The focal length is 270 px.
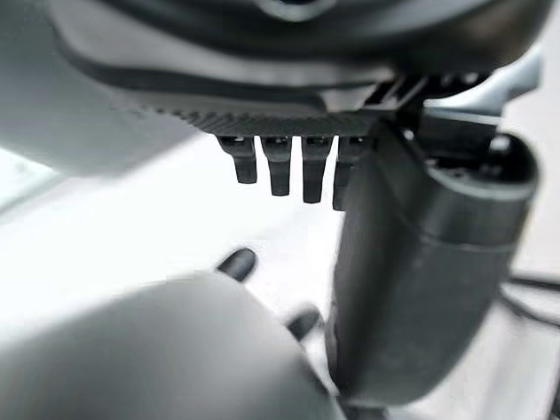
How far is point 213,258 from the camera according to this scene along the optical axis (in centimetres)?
56.2

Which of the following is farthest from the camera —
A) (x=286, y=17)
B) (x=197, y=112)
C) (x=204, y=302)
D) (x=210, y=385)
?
(x=204, y=302)

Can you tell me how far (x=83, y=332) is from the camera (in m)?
0.112

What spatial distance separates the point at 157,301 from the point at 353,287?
4.33 inches

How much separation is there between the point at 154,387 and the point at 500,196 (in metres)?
0.113

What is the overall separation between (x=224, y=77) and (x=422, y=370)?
0.262 feet

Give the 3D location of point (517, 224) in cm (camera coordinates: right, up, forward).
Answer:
(4.3, -0.3, 4.6)

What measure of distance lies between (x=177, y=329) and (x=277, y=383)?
4.9 centimetres

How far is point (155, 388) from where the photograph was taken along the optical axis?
92 mm

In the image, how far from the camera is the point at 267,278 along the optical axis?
575mm

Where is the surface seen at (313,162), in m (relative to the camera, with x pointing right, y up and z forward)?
(0.019, 0.026, 0.146)

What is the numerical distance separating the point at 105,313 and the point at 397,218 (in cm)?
13.2

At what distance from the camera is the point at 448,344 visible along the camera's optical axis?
0.058m

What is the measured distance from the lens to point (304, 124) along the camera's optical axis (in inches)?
3.12

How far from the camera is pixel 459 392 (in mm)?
644

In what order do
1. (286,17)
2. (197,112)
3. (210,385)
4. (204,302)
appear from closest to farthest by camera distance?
(286,17)
(197,112)
(210,385)
(204,302)

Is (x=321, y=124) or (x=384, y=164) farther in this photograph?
(x=321, y=124)

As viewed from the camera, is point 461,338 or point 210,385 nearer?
point 461,338

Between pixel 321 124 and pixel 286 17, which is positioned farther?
pixel 321 124

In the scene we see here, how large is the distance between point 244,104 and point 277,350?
0.107m

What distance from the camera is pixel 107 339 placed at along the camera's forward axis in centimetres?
10.8

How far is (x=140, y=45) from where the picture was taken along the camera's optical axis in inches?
1.93

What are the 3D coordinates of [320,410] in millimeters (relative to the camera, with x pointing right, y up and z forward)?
(16, -78, 102)
